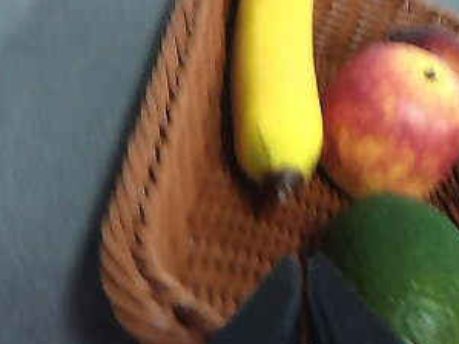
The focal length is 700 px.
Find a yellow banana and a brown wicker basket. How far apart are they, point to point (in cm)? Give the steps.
Yellow banana: at (275, 33), depth ≈ 32.1 cm
Brown wicker basket: at (188, 248), depth ≈ 25.9 cm
Offset in the image plane ≈ 9.2 cm
Depth offset = 32.1 - 25.9 = 6.2 cm
Straight-line distance = √(offset in the image plane² + depth offset²) = √(9.2² + 6.2²) = 11.1 cm
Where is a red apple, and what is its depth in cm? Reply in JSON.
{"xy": [396, 119], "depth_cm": 29.9}
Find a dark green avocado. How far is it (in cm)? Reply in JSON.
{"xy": [412, 280], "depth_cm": 22.9}
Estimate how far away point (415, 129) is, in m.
0.30
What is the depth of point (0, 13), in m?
0.32
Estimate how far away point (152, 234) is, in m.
0.19
